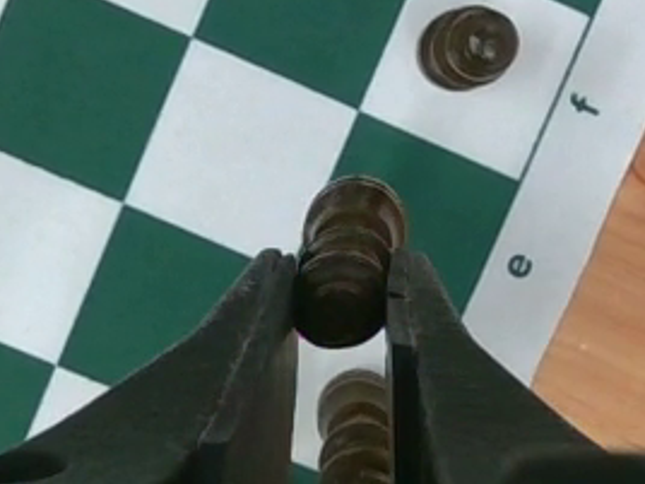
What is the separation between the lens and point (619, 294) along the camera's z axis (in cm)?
22.0

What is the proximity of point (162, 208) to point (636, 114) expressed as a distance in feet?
0.330

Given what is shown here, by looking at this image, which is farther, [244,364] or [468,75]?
[468,75]

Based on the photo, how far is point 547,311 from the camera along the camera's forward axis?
0.721 feet

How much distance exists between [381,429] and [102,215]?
0.236 ft

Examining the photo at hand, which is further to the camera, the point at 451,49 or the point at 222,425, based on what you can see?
the point at 451,49

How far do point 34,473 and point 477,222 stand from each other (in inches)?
6.02

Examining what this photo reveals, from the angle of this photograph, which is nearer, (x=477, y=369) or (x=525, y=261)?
(x=477, y=369)

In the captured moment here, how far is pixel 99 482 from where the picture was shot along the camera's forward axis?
0.232 ft

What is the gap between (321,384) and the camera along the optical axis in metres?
0.223

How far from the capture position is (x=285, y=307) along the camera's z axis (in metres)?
0.125

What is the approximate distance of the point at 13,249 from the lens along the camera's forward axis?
0.713ft

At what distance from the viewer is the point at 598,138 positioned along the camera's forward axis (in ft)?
0.701

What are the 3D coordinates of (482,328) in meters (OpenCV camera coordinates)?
(0.034, 0.018, 0.221)

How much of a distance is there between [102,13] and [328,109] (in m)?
0.050

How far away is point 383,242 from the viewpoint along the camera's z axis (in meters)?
0.159

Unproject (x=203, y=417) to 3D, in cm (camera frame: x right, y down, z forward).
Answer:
(-1.0, 1.4, 8.8)

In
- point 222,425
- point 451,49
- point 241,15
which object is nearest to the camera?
point 222,425

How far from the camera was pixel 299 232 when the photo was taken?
0.712 feet

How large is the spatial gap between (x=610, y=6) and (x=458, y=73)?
0.049 meters

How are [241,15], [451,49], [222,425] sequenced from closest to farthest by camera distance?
[222,425]
[451,49]
[241,15]

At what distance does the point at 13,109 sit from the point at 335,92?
0.215ft

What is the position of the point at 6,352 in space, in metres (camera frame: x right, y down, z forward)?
(-0.065, 0.022, 0.221)
